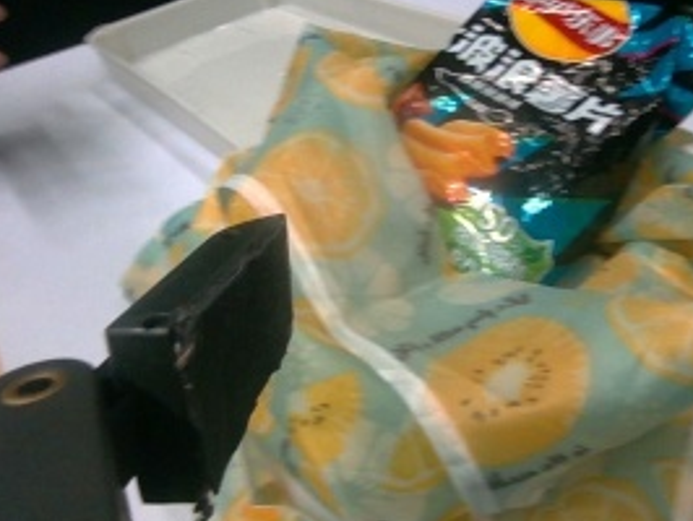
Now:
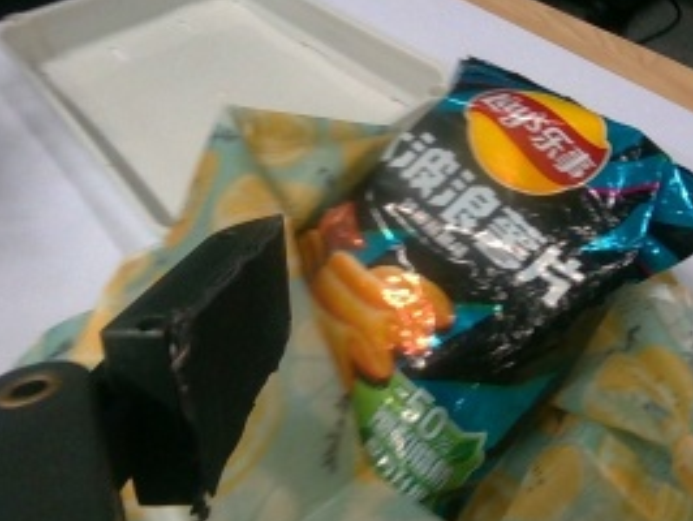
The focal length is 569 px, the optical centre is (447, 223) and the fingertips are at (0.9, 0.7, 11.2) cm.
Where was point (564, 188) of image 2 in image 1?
[596, 56]
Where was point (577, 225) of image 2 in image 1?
[611, 80]
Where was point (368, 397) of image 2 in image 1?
[449, 215]
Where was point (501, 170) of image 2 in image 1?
[542, 46]
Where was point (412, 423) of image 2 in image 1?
[489, 230]
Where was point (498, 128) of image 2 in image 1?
[536, 15]
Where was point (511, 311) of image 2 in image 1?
[563, 140]
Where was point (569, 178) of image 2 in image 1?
[600, 48]
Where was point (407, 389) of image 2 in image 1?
[481, 204]
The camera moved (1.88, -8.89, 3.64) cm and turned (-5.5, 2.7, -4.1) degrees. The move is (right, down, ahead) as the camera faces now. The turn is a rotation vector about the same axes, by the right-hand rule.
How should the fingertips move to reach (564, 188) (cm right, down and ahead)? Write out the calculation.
Match in image 1: (596, 56)
Lens distortion: small
Corrected for the turn = (596, 56) rotated by (5.5, -2.7, 4.1) degrees = (586, 8)
Disparity in y = 8 - 188 = -180 px
Pixels from centre = 8 - 223 = -215 px
Depth = (focal length * move down - pixels from centre * move ahead) / disparity = (569 * (-8.89) - (-215) * 3.64) / (-180) = (-5058.41 - (-782.6)) / (-180) = -4275.81 / (-180) = 23.8 cm
Right of the camera = (x - centre x) * depth / focal length = (564 - 447) * 23.8 / 569 = 4.9 cm
Down from the camera = (y - centre y) * depth / focal length = (188 - 223) * 23.8 / 569 = -1.5 cm
Offset = (right, down, depth) - fingertips = (4.9, -1.5, 23.8) - (0.9, 0.7, 11.2) = (4.0, -2.2, 12.6) cm
Is that point where the fingertips would close? no
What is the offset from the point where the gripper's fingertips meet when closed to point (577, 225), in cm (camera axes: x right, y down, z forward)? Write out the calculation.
Match in image 1: (611, 80)
Lens distortion: small
Corrected for the turn = (611, 80) rotated by (5.5, -2.7, 4.1) degrees = (598, 34)
Disparity in y = 34 - 225 = -191 px
Pixels from centre = 34 - 223 = -189 px
Depth = (focal length * move down - pixels from centre * move ahead) / disparity = (569 * (-8.89) - (-189) * 3.64) / (-191) = (-5058.41 - (-687.96)) / (-191) = -4370.45 / (-191) = 22.9 cm
Right of the camera = (x - centre x) * depth / focal length = (577 - 447) * 22.9 / 569 = 5.2 cm
Down from the camera = (y - centre y) * depth / focal length = (225 - 223) * 22.9 / 569 = 0.1 cm
Offset = (right, down, depth) - fingertips = (5.2, 0.1, 22.9) - (0.9, 0.7, 11.2) = (4.3, -0.6, 11.7) cm
Is that point where the fingertips would close? no
